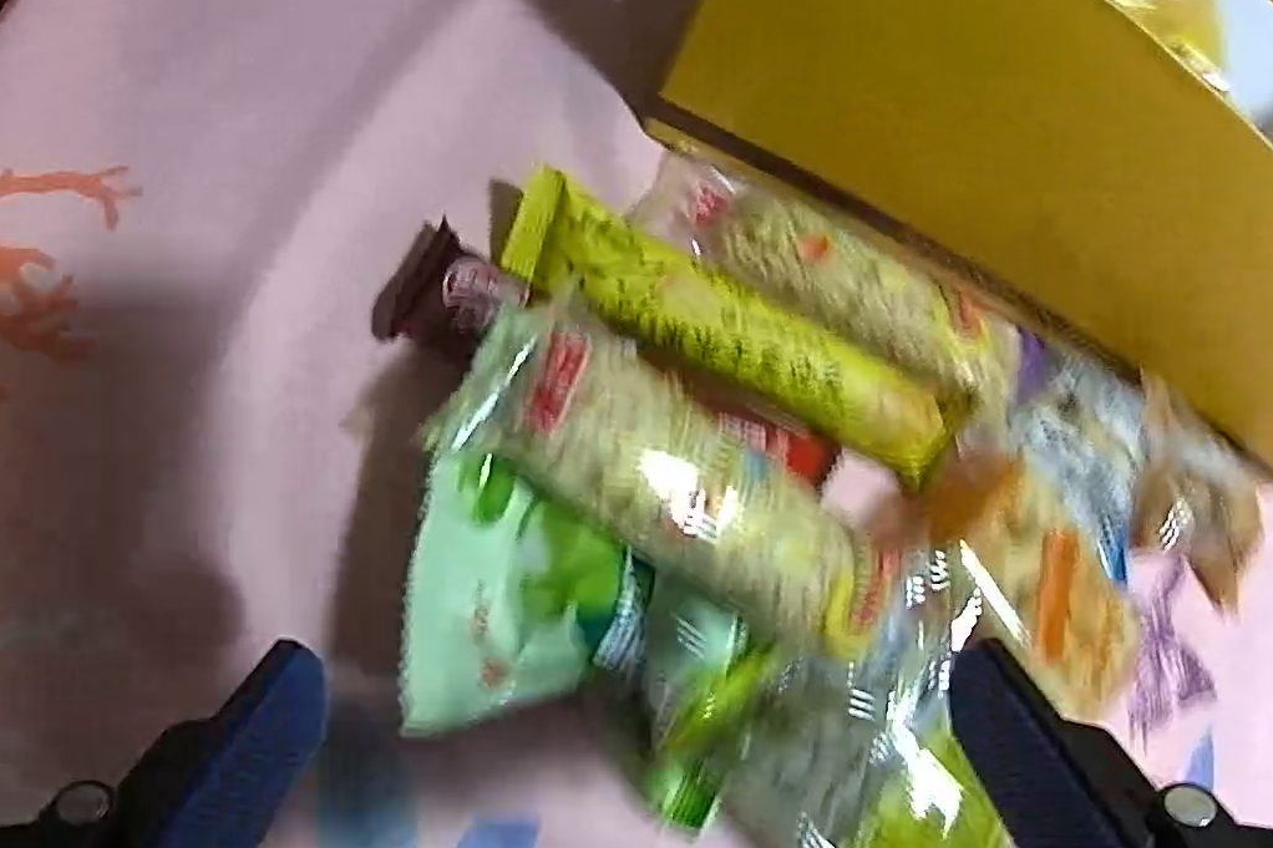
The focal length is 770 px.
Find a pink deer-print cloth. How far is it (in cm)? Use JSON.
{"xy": [92, 435], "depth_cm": 16.1}
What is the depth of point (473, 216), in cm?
20.7
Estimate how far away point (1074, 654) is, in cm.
18.0
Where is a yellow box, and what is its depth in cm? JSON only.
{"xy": [909, 41], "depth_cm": 16.3}
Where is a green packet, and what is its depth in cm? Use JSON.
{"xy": [522, 598], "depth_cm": 15.0}
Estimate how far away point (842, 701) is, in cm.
16.6
